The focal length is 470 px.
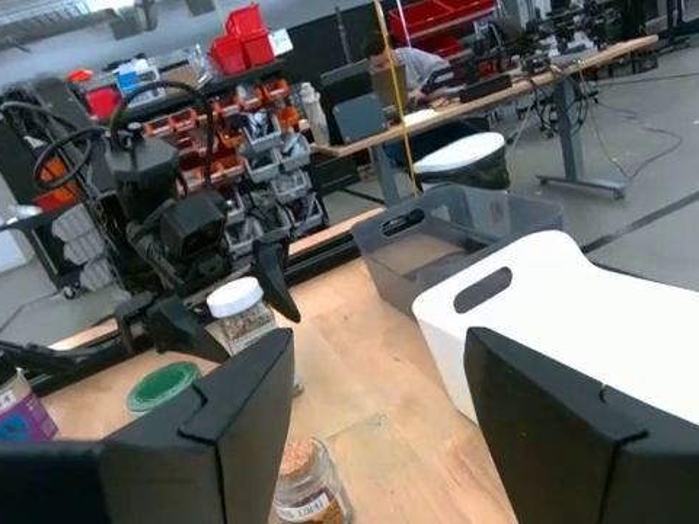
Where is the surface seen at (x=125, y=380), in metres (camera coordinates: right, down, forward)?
(-0.260, 0.138, 0.535)

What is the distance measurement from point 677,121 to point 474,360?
4.259 metres

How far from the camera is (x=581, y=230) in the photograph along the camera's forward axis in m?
2.457

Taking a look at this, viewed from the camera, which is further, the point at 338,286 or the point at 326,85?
the point at 326,85

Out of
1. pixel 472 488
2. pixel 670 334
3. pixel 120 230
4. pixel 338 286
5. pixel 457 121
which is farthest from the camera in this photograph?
pixel 457 121

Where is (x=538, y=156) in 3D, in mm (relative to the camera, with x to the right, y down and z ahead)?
(1466, -824, 3726)

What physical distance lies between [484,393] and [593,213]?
283.3cm

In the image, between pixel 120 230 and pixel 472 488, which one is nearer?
pixel 472 488

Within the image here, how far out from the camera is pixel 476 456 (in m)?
0.294

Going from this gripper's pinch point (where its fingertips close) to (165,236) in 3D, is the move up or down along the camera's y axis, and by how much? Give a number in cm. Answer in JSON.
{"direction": "up", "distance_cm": 4.2}

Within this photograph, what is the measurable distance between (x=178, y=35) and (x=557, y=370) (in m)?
5.278

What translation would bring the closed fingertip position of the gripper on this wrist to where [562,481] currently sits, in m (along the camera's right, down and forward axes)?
(0.025, 0.013, -0.040)

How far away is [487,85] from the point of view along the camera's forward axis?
233.5cm

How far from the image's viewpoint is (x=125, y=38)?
4.459m

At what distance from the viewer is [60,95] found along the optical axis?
1.748 feet

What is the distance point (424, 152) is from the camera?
2476 mm

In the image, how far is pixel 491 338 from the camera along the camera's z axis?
9.8cm

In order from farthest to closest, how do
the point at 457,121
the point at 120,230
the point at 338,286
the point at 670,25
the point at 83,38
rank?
1. the point at 670,25
2. the point at 83,38
3. the point at 457,121
4. the point at 338,286
5. the point at 120,230

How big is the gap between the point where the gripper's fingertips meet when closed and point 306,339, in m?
0.395

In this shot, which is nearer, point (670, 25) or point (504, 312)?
point (504, 312)

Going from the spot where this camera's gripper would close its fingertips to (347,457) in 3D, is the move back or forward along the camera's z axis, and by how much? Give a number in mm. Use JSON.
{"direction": "forward", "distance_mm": 216}

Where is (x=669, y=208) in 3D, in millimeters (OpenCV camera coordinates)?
(1573, -262, 2365)

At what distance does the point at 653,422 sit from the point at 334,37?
5.046 meters

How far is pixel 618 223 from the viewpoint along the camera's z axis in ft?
7.904

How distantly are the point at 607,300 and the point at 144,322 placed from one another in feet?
1.208

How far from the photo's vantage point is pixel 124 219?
48.4 cm

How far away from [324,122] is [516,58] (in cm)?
120.2
